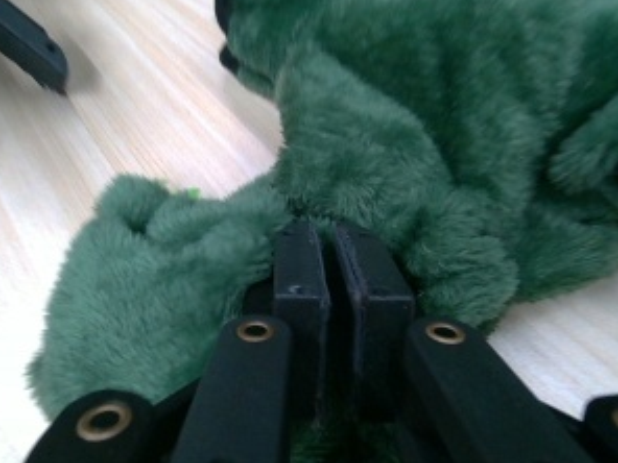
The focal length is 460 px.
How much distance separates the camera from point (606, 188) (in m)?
0.11

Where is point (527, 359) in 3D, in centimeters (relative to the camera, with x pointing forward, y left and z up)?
(12.6, -5.8, -3.4)

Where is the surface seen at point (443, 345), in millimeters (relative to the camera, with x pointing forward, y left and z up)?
(68, -20, -17)

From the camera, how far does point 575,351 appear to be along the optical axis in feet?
0.41

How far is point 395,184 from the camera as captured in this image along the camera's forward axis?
0.319ft

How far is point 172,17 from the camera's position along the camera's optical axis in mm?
203

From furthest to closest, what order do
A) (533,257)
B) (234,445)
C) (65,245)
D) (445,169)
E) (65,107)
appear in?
(65,107) > (65,245) > (533,257) > (445,169) > (234,445)

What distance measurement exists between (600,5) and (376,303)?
0.09m

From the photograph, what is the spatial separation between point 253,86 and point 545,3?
0.10 meters

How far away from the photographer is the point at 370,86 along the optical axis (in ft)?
0.34

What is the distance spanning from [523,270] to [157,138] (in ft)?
0.43

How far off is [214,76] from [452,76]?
0.10m

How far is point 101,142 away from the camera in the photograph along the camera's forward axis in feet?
0.56

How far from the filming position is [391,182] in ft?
0.32

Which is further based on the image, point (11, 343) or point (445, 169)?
point (11, 343)

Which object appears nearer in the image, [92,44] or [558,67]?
[558,67]

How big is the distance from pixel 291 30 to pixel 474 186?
71 mm

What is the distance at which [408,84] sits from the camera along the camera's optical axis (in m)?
0.12

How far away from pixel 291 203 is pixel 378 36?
0.05m

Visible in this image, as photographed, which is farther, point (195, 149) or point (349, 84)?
point (195, 149)

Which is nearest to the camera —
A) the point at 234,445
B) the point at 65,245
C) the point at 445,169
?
the point at 234,445

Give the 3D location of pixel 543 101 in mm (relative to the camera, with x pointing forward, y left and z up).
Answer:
(109, -55, 31)

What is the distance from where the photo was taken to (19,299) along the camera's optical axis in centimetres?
14.3
